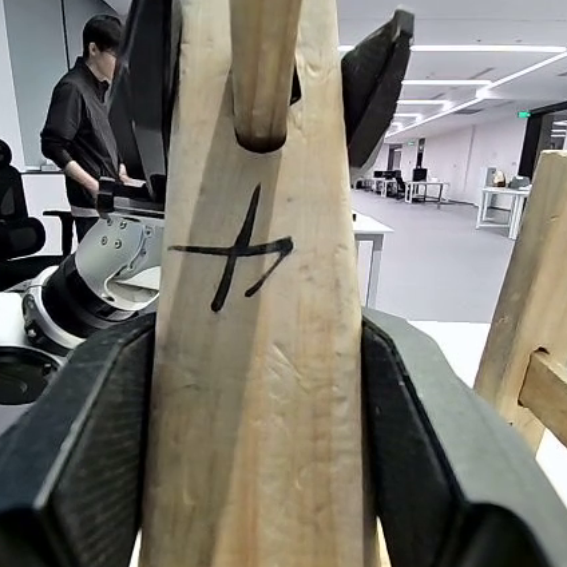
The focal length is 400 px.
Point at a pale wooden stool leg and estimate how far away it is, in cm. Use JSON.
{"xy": [248, 399], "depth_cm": 7.5}
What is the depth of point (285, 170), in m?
0.087
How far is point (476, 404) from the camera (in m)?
0.062
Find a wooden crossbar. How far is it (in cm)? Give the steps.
Location: (266, 38)
Edge pixels: (232, 55), (294, 55)
Apparent size = 294 − 232 = 62 px
Actual size ≈ 1.1 cm
Distance from the camera = focal length × actual size / apparent size = 400 × 1.1 / 62 = 7.1 cm
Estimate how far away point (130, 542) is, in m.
0.073
